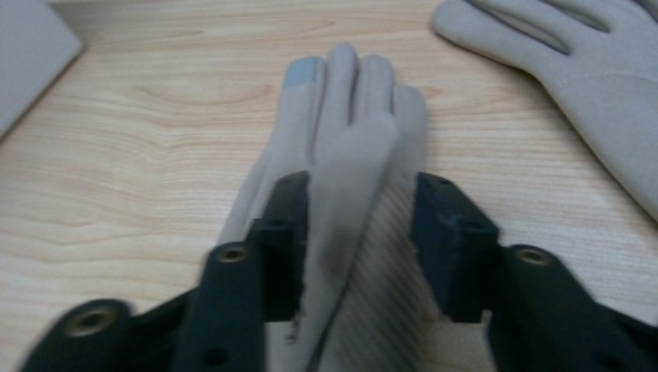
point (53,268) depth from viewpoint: 15.4 cm
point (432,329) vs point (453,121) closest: point (432,329)
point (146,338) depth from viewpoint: 5.9 cm
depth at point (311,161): 13.7 cm
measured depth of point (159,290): 13.9 cm
